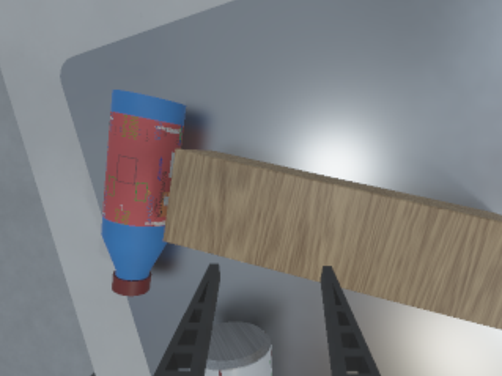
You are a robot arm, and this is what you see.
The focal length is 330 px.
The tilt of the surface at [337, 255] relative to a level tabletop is 0°.
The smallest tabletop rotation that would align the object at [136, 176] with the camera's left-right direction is 80°.
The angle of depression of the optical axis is 75°.
